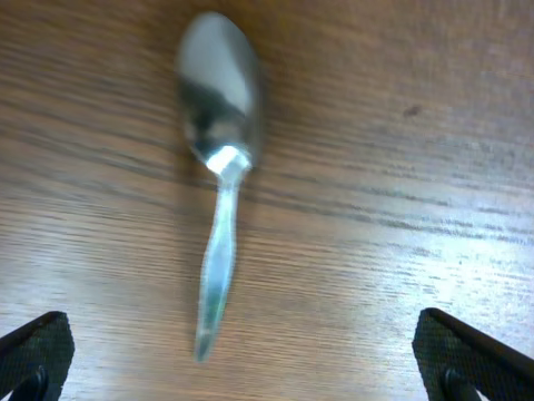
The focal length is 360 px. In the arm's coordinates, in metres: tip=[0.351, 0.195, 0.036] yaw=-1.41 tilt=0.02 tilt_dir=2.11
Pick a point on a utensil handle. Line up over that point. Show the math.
Utensil handle: at (218, 262)
Where the gripper would land: (245, 242)
Gap right in the image ~ -0.010 m
Gap up in the image ~ -0.008 m
Image right, in the arm's axes = (cos(yaw), sin(yaw)) = (cos(-1.41), sin(-1.41)) = (0.160, -0.987)
Image up, in the arm's axes = (-sin(yaw), cos(yaw)) = (0.987, 0.160)
Move = gap right * image right + gap up * image up = -0.010 * (0.160, -0.987) + (-0.008) * (0.987, 0.160) = (-0.009, 0.009) m
Goal = tip + move = (0.351, 0.195) + (-0.009, 0.009) = (0.342, 0.204) m
Length of the move = sqrt((-0.009)**2 + 0.009**2) = 0.013 m
Already lined up (within 0.02 m)? 0.013 < 0.02, so yes
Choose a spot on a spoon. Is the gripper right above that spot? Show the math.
Spoon: at (218, 70)
Where the gripper would land: (245, 242)
Gap right in the image ~ -0.008 m
Gap up in the image ~ 0.061 m
Image right, in the arm's axes = (cos(yaw), sin(yaw)) = (cos(-1.41), sin(-1.41)) = (0.160, -0.987)
Image up, in the arm's axes = (-sin(yaw), cos(yaw)) = (0.987, 0.160)
Move = gap right * image right + gap up * image up = -0.008 * (0.160, -0.987) + 0.061 * (0.987, 0.160) = (0.059, 0.018) m
Goal = tip + move = (0.351, 0.195) + (0.059, 0.018) = (0.410, 0.213) m
Length of the move = sqrt(0.059**2 + 0.018**2) = 0.062 m
Lined up (within 0.02 m)? 0.062 >= 0.02, so no
